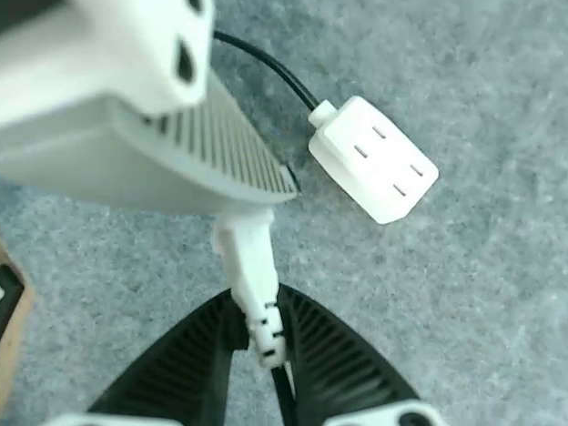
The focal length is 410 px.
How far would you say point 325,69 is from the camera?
0.602 feet

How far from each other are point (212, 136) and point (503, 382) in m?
0.183

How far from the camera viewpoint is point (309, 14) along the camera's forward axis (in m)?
0.184

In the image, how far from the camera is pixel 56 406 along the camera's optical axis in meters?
0.175

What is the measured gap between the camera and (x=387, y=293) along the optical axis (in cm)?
18.2

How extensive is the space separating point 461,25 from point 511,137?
56 mm

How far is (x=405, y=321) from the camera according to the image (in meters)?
0.182

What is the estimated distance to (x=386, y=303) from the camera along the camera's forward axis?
0.182 meters

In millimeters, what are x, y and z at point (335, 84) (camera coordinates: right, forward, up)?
(23, 184, 58)

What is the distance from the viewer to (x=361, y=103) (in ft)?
0.547

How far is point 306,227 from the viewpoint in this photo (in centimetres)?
18.2

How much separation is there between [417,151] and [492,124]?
0.048 meters

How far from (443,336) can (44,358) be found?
0.566 feet

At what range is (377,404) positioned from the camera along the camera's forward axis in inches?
3.18

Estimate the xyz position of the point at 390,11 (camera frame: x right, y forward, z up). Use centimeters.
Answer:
(4.8, 18.6, 9.1)

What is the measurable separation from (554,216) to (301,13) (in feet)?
0.483

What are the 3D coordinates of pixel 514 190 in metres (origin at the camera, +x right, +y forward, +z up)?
(0.105, 0.185, 0.010)

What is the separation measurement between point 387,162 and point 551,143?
8.6 centimetres
